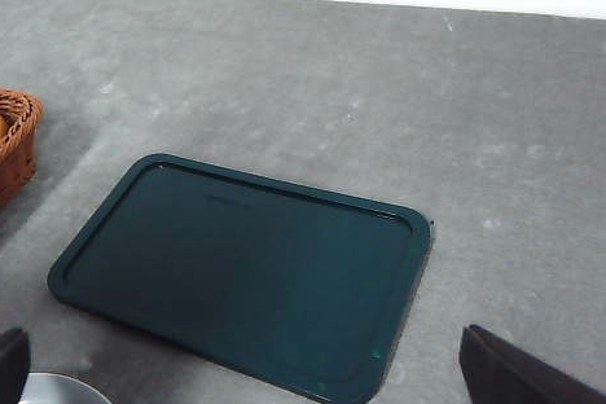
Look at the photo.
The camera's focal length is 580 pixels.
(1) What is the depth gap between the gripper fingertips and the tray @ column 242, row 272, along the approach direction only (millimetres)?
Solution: 282 millimetres
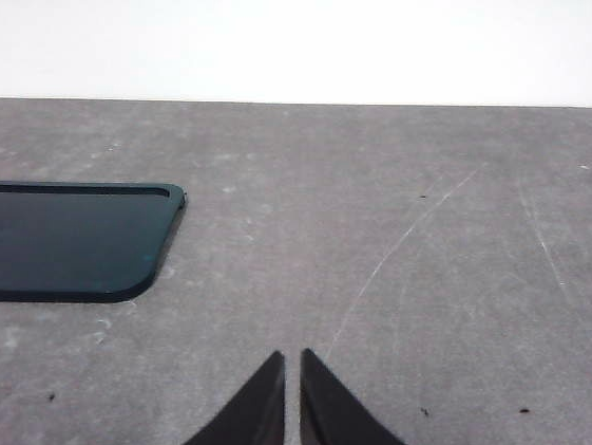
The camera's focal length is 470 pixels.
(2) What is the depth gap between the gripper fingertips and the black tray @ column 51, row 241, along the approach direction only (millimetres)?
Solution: 241 millimetres
